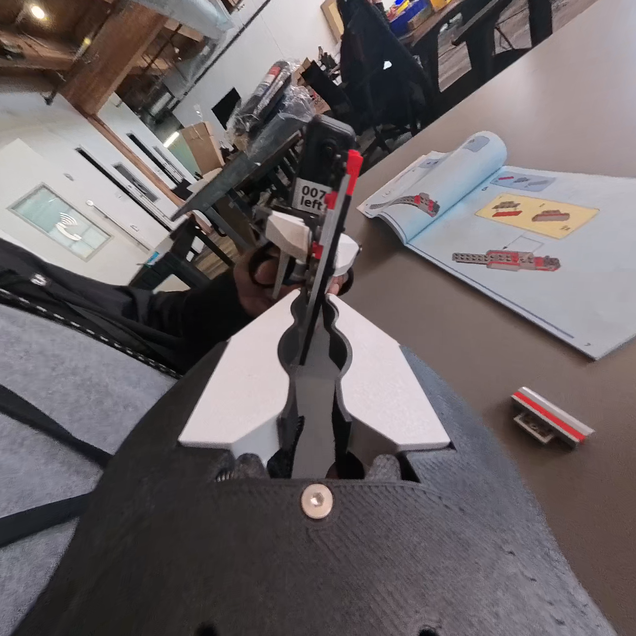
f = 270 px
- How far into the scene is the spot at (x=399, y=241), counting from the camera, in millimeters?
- About 313 millimeters from the camera.
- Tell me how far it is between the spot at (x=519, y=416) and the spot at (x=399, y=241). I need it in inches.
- 8.7 inches
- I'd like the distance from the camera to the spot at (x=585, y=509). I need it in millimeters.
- I'd say 116 millimeters.
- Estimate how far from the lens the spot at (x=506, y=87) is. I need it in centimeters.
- Estimated at 38.0 centimeters.
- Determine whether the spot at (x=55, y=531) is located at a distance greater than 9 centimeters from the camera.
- yes
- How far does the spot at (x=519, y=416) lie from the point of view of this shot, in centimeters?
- Approximately 14.5 centimeters.
